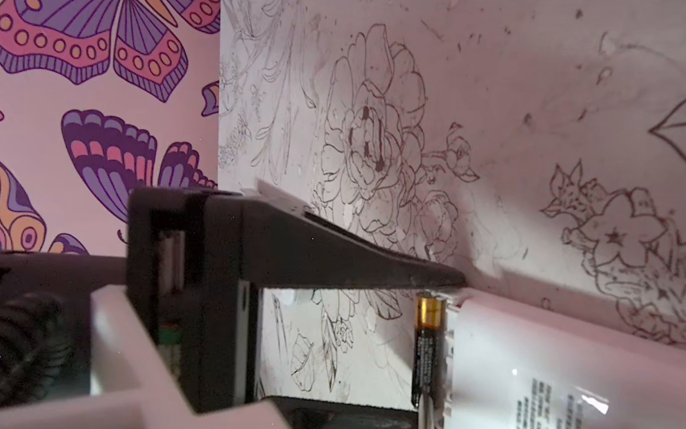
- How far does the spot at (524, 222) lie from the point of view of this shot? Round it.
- 0.13 m
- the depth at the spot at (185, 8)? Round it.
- 0.58 m
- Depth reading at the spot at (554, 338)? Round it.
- 0.10 m
